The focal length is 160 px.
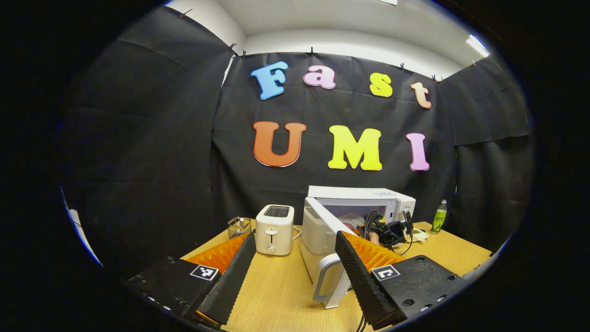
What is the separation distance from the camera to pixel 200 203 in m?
0.794

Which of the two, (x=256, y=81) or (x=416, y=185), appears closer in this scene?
(x=416, y=185)

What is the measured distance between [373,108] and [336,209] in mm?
827

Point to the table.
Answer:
[277, 298]

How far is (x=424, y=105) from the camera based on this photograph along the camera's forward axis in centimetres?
88.3

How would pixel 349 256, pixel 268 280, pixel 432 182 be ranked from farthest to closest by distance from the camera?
pixel 432 182 → pixel 268 280 → pixel 349 256

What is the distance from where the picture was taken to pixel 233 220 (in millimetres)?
562

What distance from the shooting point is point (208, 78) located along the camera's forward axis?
0.759 meters

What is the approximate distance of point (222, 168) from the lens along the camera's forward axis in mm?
925

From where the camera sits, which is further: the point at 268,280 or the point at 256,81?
the point at 256,81

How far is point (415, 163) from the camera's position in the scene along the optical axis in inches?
34.08

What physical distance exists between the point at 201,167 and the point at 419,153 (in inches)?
55.86

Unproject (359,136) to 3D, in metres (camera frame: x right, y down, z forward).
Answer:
(0.408, -0.215, 0.928)

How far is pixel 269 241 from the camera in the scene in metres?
0.462

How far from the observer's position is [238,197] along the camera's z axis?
936 mm

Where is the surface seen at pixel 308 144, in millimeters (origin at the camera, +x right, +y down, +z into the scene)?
(80, -146, 939)

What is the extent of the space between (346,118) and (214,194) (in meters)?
1.003

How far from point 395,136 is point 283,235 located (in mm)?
967
